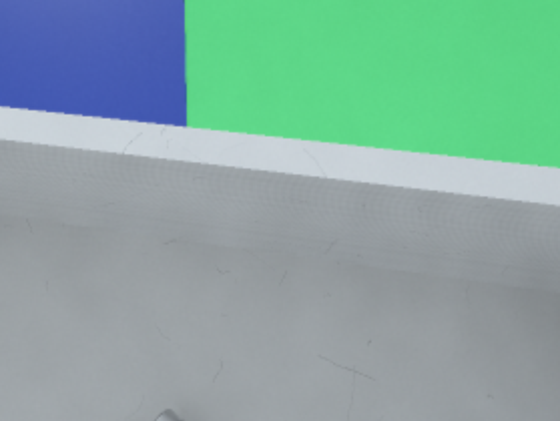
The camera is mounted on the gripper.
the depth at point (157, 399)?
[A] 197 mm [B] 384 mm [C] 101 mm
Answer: A
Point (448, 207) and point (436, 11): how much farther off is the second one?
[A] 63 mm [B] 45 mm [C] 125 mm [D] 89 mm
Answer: A
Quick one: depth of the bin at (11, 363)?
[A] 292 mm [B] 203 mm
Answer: B
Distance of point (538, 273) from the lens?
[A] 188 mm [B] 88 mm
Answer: A
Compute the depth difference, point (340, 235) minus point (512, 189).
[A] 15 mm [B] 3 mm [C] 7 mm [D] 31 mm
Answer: D
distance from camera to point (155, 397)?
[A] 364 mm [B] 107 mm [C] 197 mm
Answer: C
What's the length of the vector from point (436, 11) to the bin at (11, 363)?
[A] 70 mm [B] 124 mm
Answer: B
